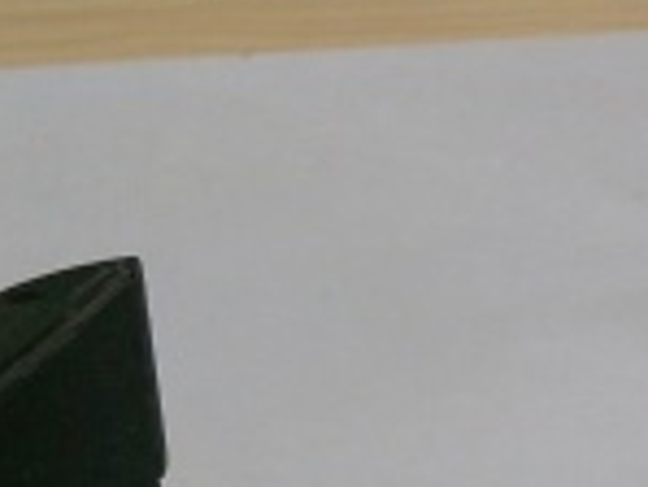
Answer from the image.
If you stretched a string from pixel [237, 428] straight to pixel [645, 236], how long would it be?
about 152 mm
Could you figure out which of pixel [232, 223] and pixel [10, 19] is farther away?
pixel [10, 19]
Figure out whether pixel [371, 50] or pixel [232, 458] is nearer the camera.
pixel [232, 458]
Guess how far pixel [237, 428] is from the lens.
about 255 mm
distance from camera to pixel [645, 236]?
about 311 mm
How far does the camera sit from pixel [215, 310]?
about 285 mm
